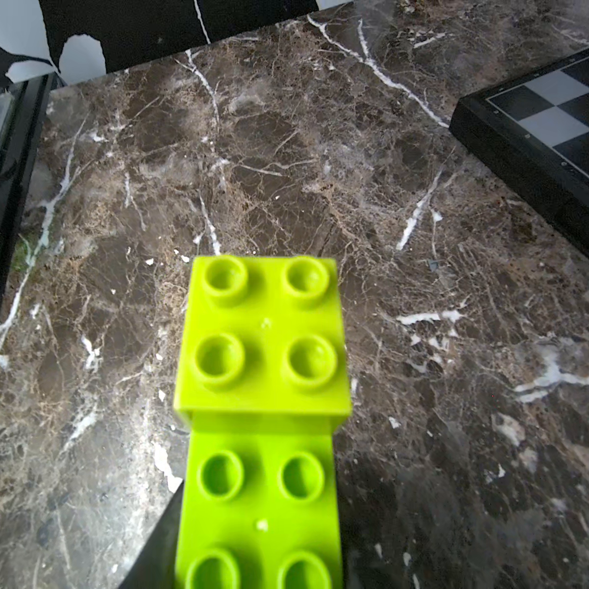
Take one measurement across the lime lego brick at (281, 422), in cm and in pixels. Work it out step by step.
Real size ≈ 3.0 cm
Endpoints: (187, 422), (342, 422)
Size in the image = 342 − 187 = 155 px
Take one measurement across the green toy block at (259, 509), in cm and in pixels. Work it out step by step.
Real size ≈ 3.1 cm
Endpoints: (182, 509), (336, 509)
Size in the image = 336 − 182 = 154 px
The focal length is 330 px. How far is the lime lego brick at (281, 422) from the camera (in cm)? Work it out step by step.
Depth = focal length × real size ÷ size in the image = 330 × 3.0 ÷ 155 = 6.4 cm
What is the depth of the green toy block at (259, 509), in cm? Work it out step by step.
Depth = focal length × real size ÷ size in the image = 330 × 3.1 ÷ 154 = 6.6 cm
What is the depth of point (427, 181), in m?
0.27
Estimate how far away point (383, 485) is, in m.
0.18
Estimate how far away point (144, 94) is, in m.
0.40
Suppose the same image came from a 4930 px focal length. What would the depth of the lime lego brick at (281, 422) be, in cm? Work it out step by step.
Depth = focal length × real size ÷ size in the image = 4930 × 3.0 ÷ 155 = 95.4 cm
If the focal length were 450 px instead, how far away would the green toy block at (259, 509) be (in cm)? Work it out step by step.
Depth = focal length × real size ÷ size in the image = 450 × 3.1 ÷ 154 = 9.1 cm
